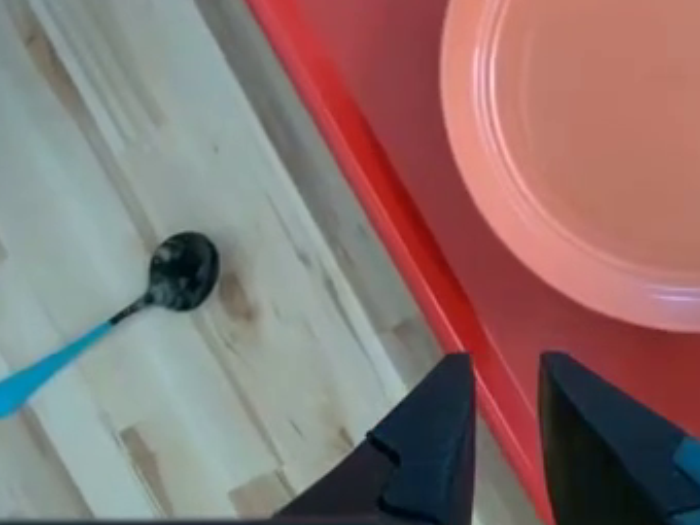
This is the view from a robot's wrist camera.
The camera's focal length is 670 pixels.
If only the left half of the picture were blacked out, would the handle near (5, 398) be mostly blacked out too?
yes
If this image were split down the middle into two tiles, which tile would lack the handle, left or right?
right
